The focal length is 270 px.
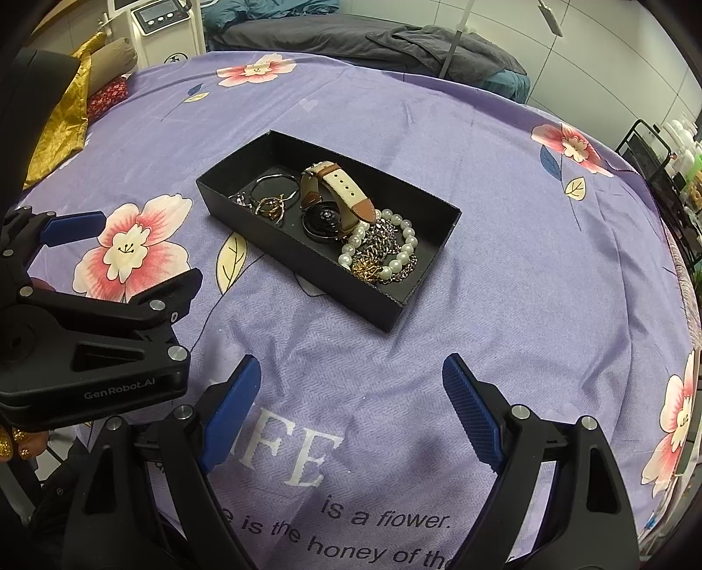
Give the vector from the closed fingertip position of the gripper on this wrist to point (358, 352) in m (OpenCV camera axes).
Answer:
(0.004, 0.007, 0.038)

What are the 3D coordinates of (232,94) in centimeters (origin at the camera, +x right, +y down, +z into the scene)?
(-20.1, -32.2, 34.5)

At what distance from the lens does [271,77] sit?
381 millimetres

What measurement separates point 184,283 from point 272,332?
0.07 meters

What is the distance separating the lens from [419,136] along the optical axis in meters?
0.29

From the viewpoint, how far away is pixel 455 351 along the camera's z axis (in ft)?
0.55

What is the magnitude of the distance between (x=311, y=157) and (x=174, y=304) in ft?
0.59

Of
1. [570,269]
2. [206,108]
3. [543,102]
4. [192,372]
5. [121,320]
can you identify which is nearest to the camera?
[121,320]

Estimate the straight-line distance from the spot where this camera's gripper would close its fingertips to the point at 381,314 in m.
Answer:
0.04

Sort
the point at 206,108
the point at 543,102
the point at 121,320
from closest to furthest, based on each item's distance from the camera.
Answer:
the point at 121,320 < the point at 206,108 < the point at 543,102

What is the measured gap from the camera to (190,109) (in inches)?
12.61

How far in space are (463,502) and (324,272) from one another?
6.83 inches

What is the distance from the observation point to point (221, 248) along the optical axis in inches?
8.07

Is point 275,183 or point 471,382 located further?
point 275,183

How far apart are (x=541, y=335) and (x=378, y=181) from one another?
0.18 m

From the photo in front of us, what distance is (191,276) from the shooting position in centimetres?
12.3

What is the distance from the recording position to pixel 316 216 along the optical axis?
0.702 ft

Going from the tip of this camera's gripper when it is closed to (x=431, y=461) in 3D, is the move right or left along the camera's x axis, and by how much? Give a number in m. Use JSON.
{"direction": "right", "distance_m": 0.047}

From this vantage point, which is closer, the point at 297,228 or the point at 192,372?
the point at 192,372

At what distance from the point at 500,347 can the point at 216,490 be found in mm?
212

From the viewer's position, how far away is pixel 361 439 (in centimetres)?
13.8

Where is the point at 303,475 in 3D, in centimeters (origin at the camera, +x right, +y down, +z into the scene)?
(-2.7, 11.2, 12.6)

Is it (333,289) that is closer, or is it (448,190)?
(333,289)

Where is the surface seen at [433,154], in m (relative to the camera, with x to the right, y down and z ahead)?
(0.096, -0.148, 0.275)

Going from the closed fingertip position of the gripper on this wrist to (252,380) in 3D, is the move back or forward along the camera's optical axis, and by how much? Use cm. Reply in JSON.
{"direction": "back", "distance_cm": 3.1}

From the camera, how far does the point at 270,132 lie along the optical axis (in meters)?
0.23
